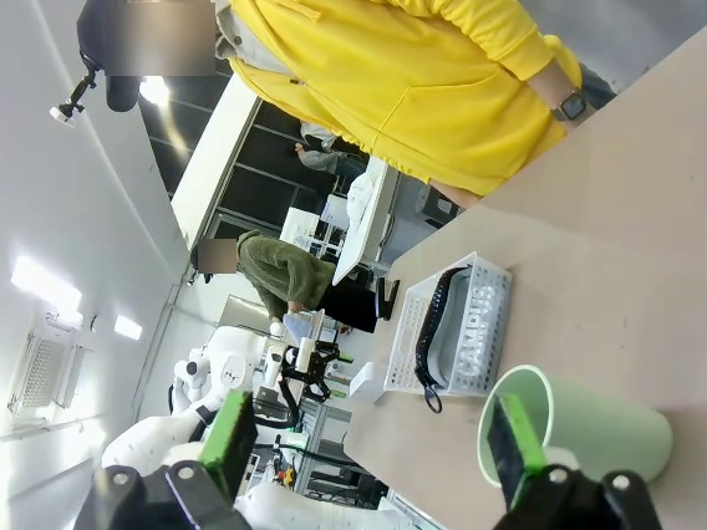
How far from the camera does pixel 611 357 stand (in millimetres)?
440

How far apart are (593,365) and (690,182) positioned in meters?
0.232

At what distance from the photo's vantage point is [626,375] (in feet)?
1.339

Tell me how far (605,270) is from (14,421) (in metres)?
4.272

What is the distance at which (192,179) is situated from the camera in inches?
203.74

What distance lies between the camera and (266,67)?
74.7cm

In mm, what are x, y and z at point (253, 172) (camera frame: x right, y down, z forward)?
(-1173, -1093, 5171)

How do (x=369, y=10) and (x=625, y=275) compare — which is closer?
(x=625, y=275)

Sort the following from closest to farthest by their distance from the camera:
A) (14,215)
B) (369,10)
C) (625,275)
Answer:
(625,275), (369,10), (14,215)

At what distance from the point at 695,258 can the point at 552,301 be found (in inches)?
10.85

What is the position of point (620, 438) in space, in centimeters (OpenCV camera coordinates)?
(18.8, 12.0, 26.3)

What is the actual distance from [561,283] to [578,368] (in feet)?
0.462

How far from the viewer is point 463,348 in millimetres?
604

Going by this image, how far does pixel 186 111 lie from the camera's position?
4583 millimetres

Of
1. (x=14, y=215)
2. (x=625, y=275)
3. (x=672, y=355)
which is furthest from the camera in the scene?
(x=14, y=215)

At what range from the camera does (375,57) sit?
646mm

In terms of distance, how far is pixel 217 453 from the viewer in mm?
101

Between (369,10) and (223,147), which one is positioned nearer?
(369,10)

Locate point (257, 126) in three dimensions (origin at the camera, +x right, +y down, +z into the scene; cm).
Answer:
(-110.3, -160.2, 498.4)

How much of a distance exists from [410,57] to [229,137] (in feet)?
15.472

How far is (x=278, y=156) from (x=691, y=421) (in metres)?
5.127

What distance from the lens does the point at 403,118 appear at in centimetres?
73.0
